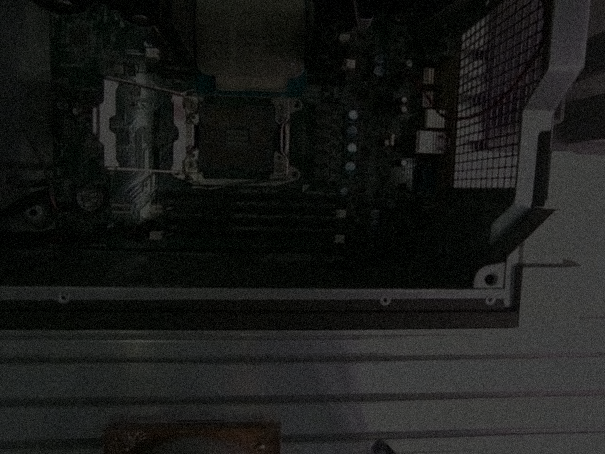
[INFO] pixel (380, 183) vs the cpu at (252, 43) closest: The cpu at (252, 43)
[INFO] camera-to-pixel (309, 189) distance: 30.4 centimeters
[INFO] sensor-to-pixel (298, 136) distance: 29.9 centimeters
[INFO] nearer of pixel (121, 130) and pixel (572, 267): Pixel (572, 267)
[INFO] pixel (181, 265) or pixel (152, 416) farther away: Pixel (152, 416)
